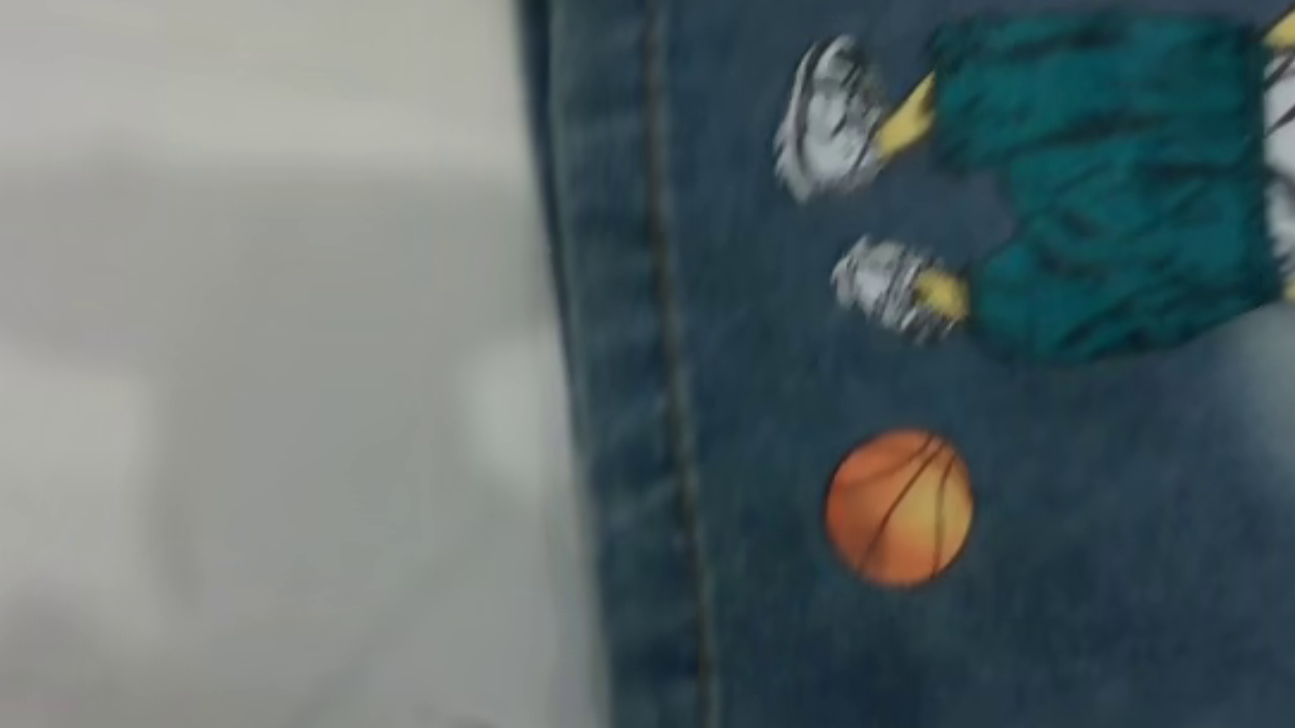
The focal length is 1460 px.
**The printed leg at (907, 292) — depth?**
Its depth is about 254 mm.

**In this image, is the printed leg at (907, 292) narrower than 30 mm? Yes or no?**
yes

